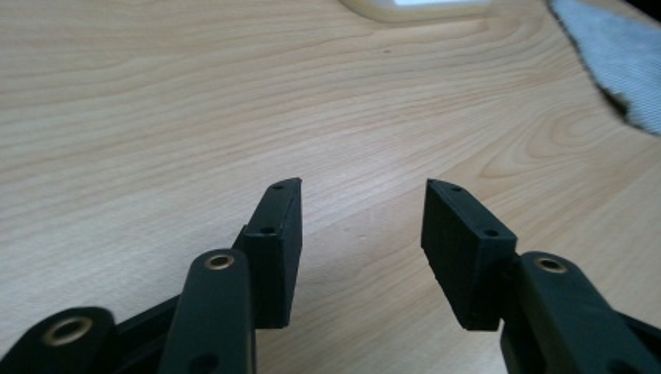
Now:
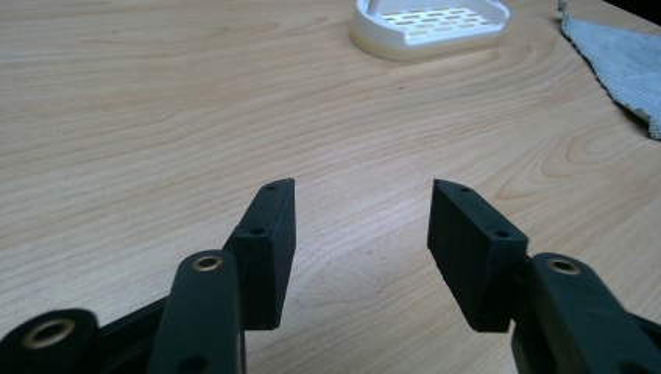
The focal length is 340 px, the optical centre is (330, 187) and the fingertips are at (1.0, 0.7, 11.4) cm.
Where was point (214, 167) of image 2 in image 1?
[173, 125]
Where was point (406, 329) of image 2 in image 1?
[383, 314]
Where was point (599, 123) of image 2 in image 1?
[581, 106]
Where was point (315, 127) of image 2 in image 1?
[292, 87]
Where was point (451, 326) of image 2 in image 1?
[430, 311]
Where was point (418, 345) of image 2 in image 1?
[396, 330]
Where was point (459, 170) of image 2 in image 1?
[444, 145]
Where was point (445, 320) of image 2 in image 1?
[424, 304]
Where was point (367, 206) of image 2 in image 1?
[346, 178]
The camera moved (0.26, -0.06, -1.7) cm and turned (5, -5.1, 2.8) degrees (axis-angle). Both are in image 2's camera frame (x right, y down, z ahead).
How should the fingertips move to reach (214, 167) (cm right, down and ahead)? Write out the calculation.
Same point in image 1: (173, 125)
Lens distortion: small
With the camera's turn undone = (173, 125) rotated by (-5, 5.1, -2.8) degrees = (208, 164)
Shift in x = 208 - 214 = -6 px, too small to triangulate
Depth by eye ~ 17.2 cm
Right of the camera = (x - centre x) * depth / focal length = (214 - 330) * 17.2 / 340 = -5.9 cm
Down from the camera = (y - centre y) * depth / focal length = (167 - 187) * 17.2 / 340 = -1.0 cm
Offset = (right, down, depth) - fingertips = (-5.9, -1.0, 17.2) - (1.0, 0.7, 11.4) = (-6.9, -1.7, 5.8) cm
If I closed now, would that point be between the fingertips? no
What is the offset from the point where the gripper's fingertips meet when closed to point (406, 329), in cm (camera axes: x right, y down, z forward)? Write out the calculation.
Same point in image 1: (383, 314)
Lens distortion: small
With the camera's turn undone = (383, 314) rotated by (-5, 5.1, -2.8) degrees = (424, 348)
Shift in y = 348 - 329 = 19 px
Pixels from centre = 348 - 187 = 161 px
Depth = (focal length * move down - pixels from centre * move ahead) / shift = (340 * (-0.06) - 161 * (-1.7)) / 19 = (-20.4 - (-273.7)) / 19 = 253.3 / 19 = 13.3 cm
Right of the camera = (x - centre x) * depth / focal length = (406 - 330) * 13.3 / 340 = 3.0 cm
Down from the camera = (y - centre y) * depth / focal length = (329 - 187) * 13.3 / 340 = 5.6 cm
Offset = (right, down, depth) - fingertips = (3.0, 5.6, 13.3) - (1.0, 0.7, 11.4) = (2.0, 4.9, 1.9) cm
If I closed now, would that point be between the fingertips? no
